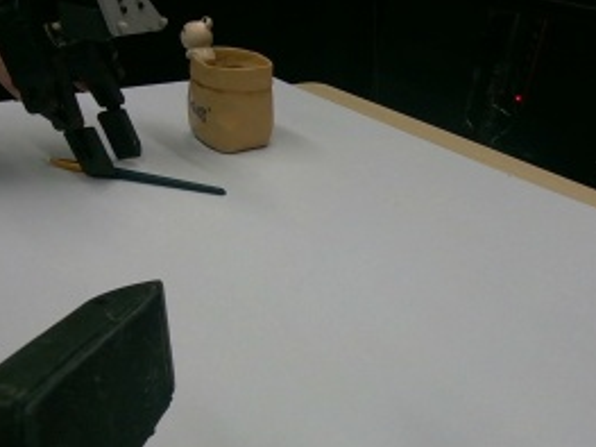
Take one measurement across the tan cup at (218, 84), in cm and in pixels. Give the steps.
True size ≈ 7.4 cm
Edge pixels: (188, 87), (271, 80)
Apparent size = √((271 − 188)² + (87 − 80)²) = 83 px
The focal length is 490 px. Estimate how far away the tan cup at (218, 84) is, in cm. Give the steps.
Distance from the camera = focal length × true size ÷ apparent size = 490 × 7.4 ÷ 83 = 43.7 cm
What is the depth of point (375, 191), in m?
0.420
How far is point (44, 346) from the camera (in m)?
0.064
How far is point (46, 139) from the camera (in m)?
0.434
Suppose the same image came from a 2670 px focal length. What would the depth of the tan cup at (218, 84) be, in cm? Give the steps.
Distance from the camera = focal length × true size ÷ apparent size = 2670 × 7.4 ÷ 83 = 238.0 cm
